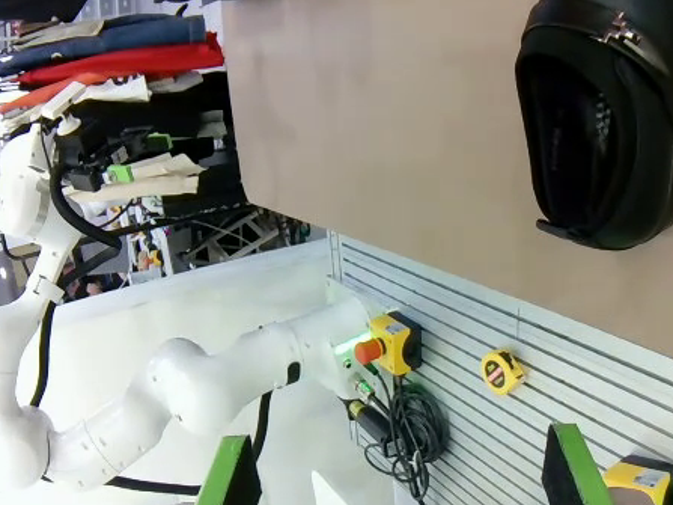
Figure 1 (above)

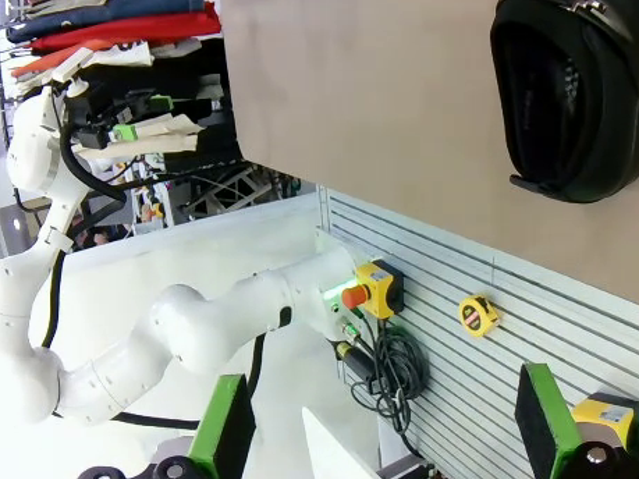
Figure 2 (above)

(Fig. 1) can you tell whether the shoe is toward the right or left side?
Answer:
right
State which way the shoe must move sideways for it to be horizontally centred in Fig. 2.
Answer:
left
